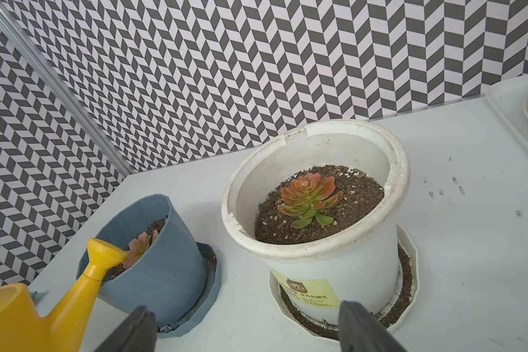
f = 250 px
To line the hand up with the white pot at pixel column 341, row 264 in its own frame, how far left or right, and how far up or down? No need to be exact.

8 centimetres to the right, 6 centimetres down

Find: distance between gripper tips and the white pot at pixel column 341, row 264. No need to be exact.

12 centimetres

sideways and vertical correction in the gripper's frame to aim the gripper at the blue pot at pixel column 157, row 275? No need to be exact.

8 centimetres to the left, 15 centimetres down

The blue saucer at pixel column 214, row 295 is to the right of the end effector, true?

Nope

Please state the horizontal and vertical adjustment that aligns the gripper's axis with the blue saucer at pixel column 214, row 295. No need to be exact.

2 centimetres to the left, 21 centimetres down

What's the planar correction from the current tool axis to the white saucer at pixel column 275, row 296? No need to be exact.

5 centimetres to the right, 17 centimetres down

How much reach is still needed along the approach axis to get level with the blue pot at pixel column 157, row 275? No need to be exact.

14 centimetres

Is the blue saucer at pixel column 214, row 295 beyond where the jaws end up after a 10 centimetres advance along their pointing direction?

Yep

